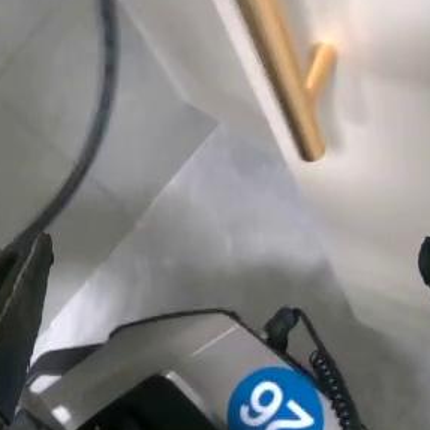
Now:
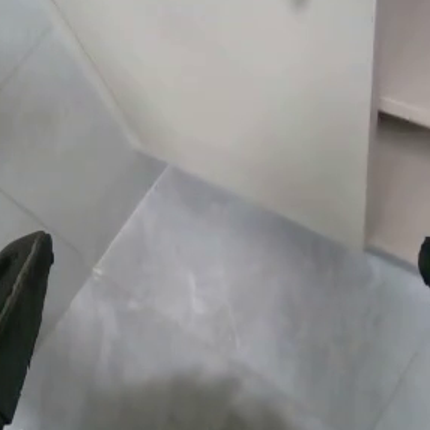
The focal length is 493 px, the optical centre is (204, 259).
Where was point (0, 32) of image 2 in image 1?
out of view
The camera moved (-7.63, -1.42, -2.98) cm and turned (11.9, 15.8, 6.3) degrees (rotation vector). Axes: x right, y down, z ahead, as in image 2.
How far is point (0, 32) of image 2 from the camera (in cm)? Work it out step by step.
In image 1: out of view, so can't triangulate
Depth ≈ 53.2 cm
